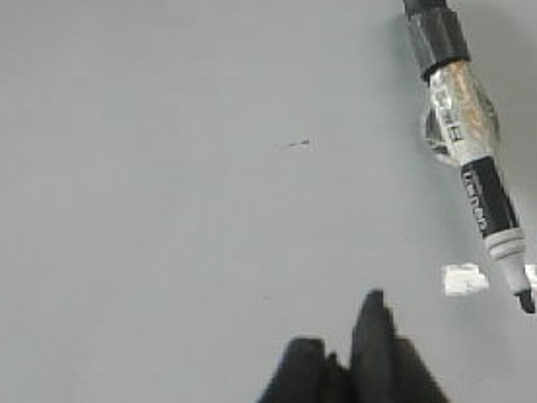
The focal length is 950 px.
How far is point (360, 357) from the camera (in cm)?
12.2
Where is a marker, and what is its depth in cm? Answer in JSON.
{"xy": [458, 100], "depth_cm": 35.7}
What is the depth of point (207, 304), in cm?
37.1
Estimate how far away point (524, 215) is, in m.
0.375
